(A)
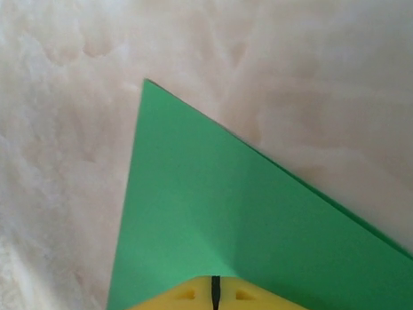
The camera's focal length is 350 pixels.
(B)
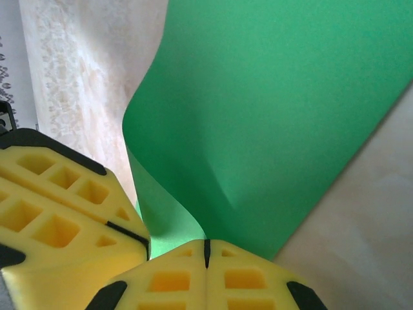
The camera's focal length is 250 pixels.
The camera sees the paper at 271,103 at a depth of 7.6 cm.
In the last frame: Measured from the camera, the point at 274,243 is 8.6 cm away.
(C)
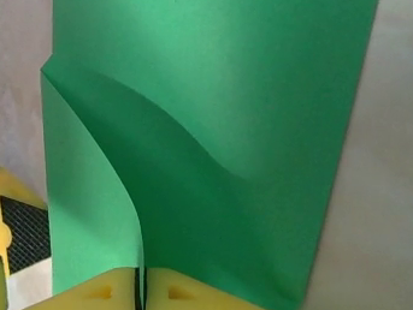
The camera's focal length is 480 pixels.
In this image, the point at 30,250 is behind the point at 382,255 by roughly 5.4 cm.
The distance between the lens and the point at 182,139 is 11.1 cm.
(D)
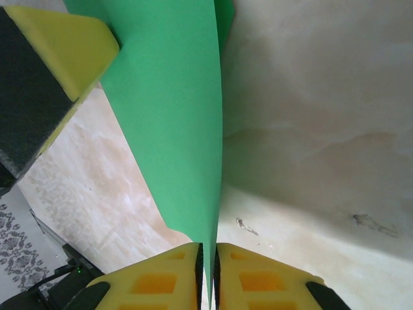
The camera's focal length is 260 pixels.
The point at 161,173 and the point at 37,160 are 28.2 cm apart.
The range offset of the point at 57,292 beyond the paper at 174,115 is 27.8 cm.
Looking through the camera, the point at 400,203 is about 7.2 cm away.
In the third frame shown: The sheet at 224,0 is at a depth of 9.2 cm.
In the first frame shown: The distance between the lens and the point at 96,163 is 14.9 cm.
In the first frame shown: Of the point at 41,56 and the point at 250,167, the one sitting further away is the point at 41,56.
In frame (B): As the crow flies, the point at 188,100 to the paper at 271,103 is 4.2 cm.
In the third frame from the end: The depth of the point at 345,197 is 6.5 cm.
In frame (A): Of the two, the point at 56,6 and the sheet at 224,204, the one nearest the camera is the sheet at 224,204.
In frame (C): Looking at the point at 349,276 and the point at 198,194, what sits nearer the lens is the point at 349,276.
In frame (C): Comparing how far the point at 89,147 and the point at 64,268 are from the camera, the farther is the point at 64,268.
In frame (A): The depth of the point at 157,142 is 11.7 cm.
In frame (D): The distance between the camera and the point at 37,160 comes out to 34.0 cm.
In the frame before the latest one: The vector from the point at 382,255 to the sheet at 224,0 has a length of 5.4 cm.
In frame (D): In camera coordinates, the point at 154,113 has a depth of 12.2 cm.
